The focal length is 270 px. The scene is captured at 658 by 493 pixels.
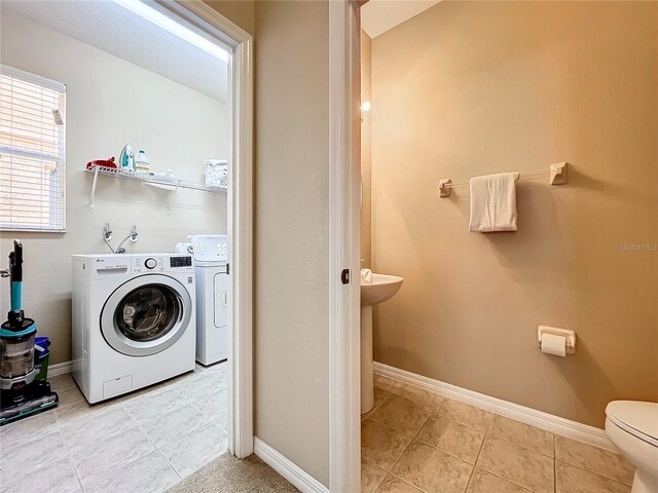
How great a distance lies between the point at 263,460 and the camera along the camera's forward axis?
128cm

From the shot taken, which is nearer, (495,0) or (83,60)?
(495,0)

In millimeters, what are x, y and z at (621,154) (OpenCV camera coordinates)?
(1431, -450, 1331)

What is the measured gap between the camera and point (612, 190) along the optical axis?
4.45 ft

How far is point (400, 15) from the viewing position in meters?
2.00

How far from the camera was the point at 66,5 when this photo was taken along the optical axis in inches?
72.6

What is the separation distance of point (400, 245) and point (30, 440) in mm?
2417

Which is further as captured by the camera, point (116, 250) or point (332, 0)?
point (116, 250)

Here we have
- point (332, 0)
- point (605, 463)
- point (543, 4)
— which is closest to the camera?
point (332, 0)

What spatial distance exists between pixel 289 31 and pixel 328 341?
4.28 ft

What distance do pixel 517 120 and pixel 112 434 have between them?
288 cm

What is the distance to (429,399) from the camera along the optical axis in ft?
5.97

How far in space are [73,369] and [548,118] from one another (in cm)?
362

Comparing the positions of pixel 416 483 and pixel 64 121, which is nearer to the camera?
pixel 416 483

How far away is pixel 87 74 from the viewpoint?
7.27 feet

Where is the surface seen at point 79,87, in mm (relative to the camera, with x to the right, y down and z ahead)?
(-1993, -1270, 2176)

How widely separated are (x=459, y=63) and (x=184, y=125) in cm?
253

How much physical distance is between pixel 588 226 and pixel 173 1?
7.04 feet

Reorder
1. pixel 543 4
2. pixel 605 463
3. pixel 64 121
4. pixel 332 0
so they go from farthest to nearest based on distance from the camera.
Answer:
pixel 64 121
pixel 543 4
pixel 605 463
pixel 332 0

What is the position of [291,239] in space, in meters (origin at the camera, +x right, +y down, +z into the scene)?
(-0.16, -0.03, 1.17)

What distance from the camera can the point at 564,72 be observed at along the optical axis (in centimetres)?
146

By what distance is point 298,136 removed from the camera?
44.7 inches

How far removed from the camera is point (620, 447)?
0.96m
